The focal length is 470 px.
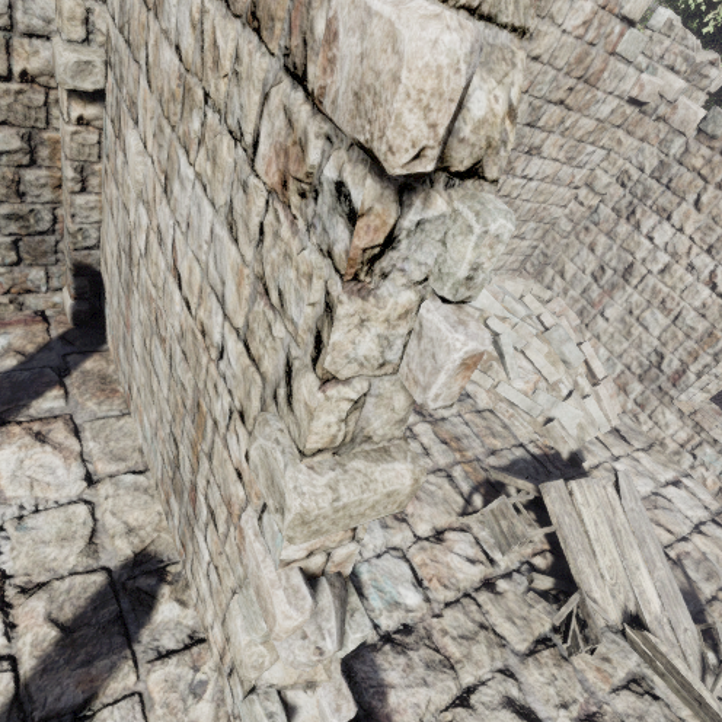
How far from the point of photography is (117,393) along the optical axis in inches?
228

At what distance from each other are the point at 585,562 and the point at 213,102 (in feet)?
20.9

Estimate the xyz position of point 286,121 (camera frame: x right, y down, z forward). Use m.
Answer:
(-0.30, -0.93, 1.92)

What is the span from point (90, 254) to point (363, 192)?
553 centimetres

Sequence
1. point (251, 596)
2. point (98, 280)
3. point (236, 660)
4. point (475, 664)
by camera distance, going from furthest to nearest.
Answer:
point (98, 280), point (475, 664), point (236, 660), point (251, 596)

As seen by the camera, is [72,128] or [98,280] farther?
[98,280]

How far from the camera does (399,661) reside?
462cm

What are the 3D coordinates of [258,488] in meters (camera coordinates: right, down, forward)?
(-0.59, 0.74, 2.61)

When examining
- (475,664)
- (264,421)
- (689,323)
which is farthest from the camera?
(689,323)

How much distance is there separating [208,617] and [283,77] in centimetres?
411

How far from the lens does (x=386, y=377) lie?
2.13m

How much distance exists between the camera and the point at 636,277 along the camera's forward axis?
10.0m

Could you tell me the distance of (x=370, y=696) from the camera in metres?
4.28

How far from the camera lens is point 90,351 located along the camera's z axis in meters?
6.13

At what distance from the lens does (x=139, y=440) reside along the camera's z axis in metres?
5.41

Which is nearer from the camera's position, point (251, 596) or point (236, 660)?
point (251, 596)

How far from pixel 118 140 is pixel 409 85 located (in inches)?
168

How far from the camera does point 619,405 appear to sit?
1023 centimetres

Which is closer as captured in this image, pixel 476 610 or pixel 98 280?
pixel 476 610

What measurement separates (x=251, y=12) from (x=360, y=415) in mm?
1802

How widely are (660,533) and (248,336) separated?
323 inches

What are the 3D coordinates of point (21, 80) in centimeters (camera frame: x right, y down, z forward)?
(-336, -274, 478)

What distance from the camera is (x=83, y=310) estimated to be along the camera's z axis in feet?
20.5
